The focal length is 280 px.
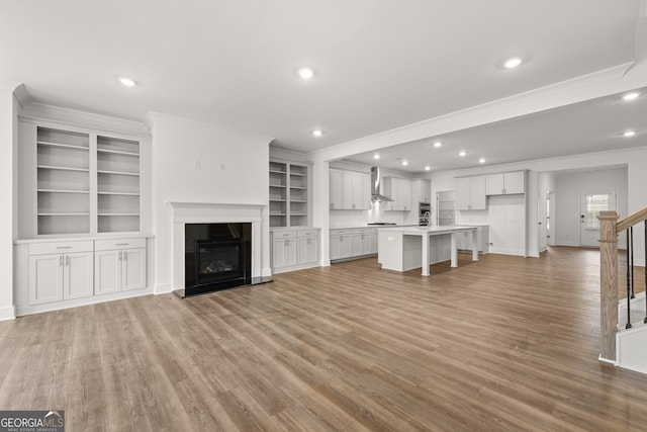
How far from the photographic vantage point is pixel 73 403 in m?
1.80

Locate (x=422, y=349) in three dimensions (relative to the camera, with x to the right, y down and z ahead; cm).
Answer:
(89, 120, 248)

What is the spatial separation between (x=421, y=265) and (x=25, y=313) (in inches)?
261

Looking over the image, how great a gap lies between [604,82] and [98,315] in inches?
256

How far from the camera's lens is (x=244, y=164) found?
17.2 ft

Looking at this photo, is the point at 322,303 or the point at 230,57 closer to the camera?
the point at 230,57

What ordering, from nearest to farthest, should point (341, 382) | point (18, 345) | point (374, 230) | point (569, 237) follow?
point (341, 382)
point (18, 345)
point (374, 230)
point (569, 237)

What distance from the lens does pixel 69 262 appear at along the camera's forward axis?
12.4 feet

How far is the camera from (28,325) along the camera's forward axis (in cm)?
315

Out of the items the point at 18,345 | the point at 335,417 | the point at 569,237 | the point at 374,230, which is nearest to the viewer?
the point at 335,417

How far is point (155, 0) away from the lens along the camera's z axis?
2021mm

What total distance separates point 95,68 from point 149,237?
7.85 feet

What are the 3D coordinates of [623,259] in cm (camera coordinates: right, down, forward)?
(757, 110, 697)

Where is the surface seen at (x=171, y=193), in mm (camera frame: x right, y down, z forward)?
(-2449, -358, 4445)

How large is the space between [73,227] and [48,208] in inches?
15.5

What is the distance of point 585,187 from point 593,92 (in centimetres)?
923

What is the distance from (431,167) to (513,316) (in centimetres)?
663

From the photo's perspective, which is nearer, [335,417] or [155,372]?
[335,417]

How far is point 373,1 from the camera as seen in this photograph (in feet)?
6.70

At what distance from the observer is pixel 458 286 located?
462cm

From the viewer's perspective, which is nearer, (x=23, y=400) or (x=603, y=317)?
(x=23, y=400)

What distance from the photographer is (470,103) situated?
386cm

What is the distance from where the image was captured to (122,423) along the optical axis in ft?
5.30
